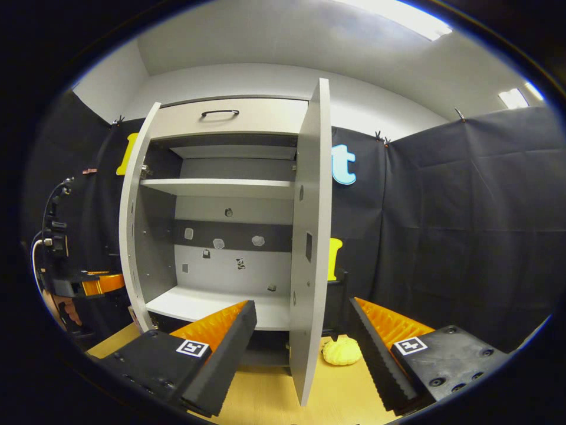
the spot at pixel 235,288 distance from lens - 0.718 m
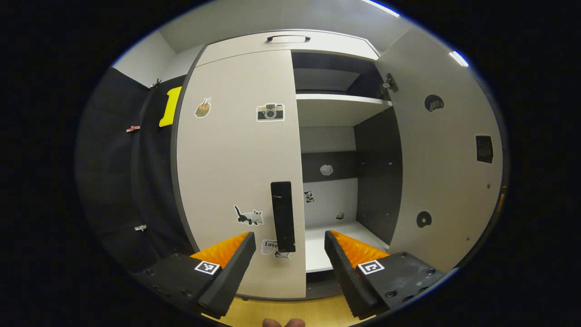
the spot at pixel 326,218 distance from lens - 0.566 m
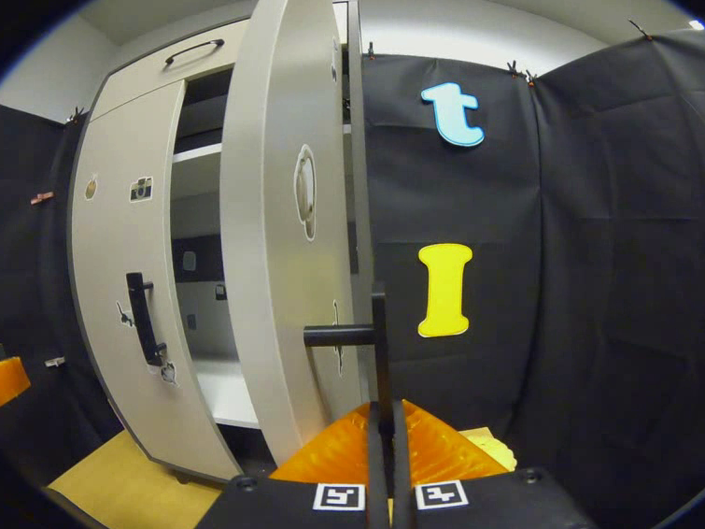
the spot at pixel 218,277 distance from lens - 0.661 m
